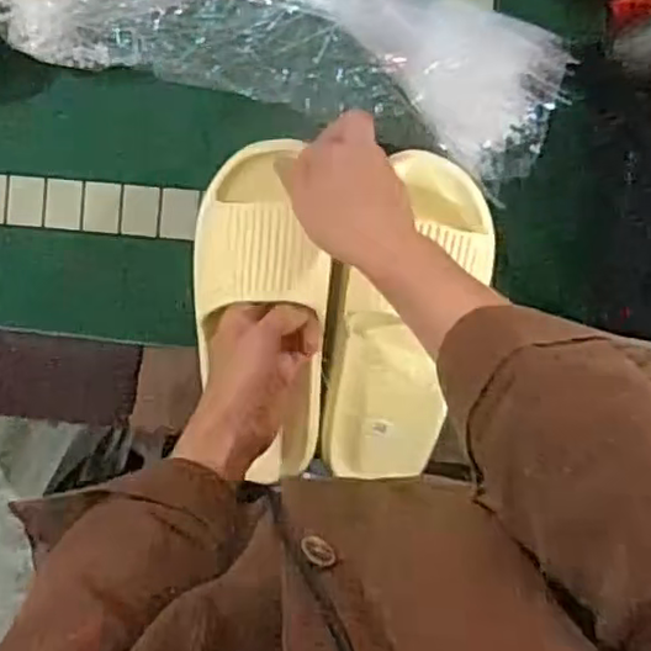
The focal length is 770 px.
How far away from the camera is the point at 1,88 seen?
0.560 metres

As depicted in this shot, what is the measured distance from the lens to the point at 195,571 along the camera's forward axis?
38.6cm

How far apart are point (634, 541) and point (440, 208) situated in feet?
1.008

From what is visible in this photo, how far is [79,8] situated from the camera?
51.4 centimetres

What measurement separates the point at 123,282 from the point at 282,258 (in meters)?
0.146

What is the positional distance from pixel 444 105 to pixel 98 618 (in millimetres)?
408

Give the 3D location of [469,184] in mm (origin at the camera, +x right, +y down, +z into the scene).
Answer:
(102, -108, 578)

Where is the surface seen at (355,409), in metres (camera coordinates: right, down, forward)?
(0.019, 0.059, 0.619)

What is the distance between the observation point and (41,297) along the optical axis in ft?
1.964

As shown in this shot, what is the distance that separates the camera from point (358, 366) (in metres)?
0.612

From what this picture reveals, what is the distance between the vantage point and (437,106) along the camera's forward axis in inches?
22.30

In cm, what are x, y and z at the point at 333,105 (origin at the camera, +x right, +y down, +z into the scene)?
(0.5, -17.3, 58.1)

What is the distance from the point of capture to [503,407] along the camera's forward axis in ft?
1.202

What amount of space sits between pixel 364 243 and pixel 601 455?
0.176m

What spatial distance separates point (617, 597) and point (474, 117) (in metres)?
0.351

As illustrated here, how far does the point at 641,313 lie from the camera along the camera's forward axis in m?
0.627

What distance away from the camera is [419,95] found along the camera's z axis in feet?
1.857
